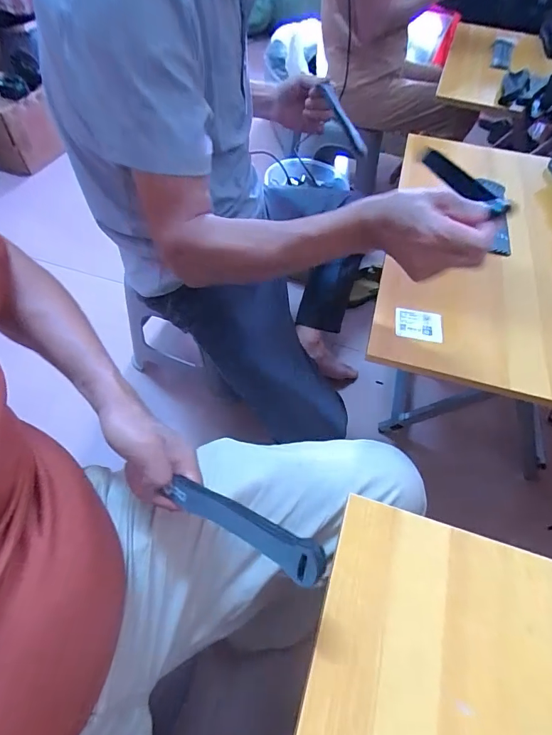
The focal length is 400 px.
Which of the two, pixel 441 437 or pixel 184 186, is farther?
pixel 441 437

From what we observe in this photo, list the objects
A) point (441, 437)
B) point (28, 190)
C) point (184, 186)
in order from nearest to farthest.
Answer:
point (184, 186) → point (441, 437) → point (28, 190)

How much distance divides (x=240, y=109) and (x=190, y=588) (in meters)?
0.657

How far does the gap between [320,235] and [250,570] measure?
370 millimetres

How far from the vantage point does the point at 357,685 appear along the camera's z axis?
0.307 metres

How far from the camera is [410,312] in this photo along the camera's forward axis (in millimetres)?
530

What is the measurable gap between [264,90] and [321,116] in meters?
0.140

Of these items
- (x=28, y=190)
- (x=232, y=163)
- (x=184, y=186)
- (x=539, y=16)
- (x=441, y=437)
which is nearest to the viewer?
(x=184, y=186)

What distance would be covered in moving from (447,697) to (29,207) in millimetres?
1896

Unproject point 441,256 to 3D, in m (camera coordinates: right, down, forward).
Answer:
(0.157, -0.105, 0.381)

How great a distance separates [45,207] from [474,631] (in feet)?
6.075

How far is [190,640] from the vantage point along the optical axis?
0.422 m

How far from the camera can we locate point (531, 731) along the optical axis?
0.295m

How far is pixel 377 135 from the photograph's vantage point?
4.453 feet

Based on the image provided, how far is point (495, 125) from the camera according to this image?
2035 mm

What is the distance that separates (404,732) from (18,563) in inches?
11.90

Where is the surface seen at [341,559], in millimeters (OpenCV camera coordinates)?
(58, 171, 357)

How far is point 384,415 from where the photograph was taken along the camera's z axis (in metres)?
1.034

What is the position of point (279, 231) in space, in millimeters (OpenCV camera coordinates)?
(4, -154, 452)

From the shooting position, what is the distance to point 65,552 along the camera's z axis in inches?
11.98

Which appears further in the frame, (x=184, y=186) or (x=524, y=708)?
(x=184, y=186)

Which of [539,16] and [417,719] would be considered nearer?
[417,719]

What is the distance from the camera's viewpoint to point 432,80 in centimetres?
120.1
